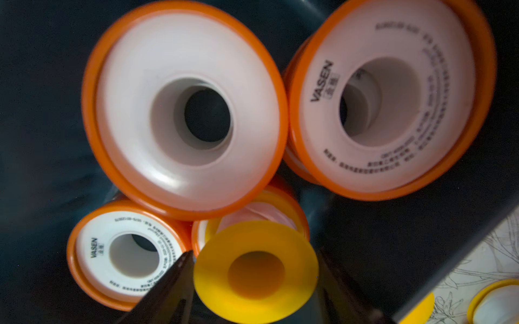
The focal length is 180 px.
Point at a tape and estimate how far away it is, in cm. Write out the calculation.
Location: (177, 49)
Endpoints: (83, 119), (286, 100)
Span in the image = √((286 − 83)² + (119 − 100)²) = 204 px
Actual span ≈ 7.0 cm
Distance = focal length × actual span ÷ span in the image = 180 × 7.0 ÷ 204 = 6.2 cm
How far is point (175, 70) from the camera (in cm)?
6.2
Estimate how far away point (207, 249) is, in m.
0.076
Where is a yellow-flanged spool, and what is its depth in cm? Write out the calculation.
Location: (236, 292)
Endpoints: (194, 272), (318, 272)
Span in the image = 318 − 194 = 124 px
Actual span ≈ 5.3 cm
Distance = focal length × actual span ÷ span in the image = 180 × 5.3 ÷ 124 = 7.7 cm
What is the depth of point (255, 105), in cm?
6.6
